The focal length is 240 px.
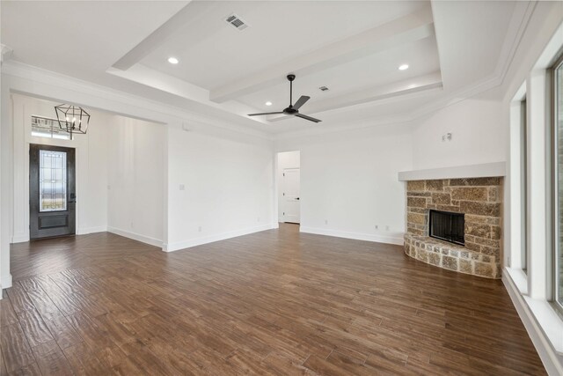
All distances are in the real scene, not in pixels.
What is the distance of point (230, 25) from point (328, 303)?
3.31 m

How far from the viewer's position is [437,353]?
1.92 metres

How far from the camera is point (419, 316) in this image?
2.45 meters

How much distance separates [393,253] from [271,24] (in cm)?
436

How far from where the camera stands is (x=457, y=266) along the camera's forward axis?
369cm

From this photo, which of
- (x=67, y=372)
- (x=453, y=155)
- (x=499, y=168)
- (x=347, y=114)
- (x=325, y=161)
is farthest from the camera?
(x=325, y=161)

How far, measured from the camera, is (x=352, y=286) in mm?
3195

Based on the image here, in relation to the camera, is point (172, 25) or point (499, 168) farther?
point (499, 168)

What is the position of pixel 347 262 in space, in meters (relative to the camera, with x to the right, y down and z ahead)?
(1.14, 1.29, 4.21)

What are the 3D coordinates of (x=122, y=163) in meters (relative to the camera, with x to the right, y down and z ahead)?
(-4.25, -0.66, 6.54)

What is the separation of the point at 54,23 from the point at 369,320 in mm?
4282

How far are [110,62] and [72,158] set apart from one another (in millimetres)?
4972

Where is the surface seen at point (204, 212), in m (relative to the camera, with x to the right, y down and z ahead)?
(-1.78, 0.57, 5.64)

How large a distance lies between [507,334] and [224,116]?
18.3 feet

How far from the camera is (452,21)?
2.34 metres

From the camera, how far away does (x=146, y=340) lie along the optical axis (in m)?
2.10

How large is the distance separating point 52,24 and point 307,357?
390 cm

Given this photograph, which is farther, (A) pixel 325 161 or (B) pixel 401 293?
(A) pixel 325 161

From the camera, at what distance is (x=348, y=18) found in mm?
2648

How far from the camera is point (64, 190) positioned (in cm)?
649

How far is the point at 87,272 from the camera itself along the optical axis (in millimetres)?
3746

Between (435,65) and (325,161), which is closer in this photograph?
(435,65)

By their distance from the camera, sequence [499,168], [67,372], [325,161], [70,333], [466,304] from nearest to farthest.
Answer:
[67,372], [70,333], [466,304], [499,168], [325,161]
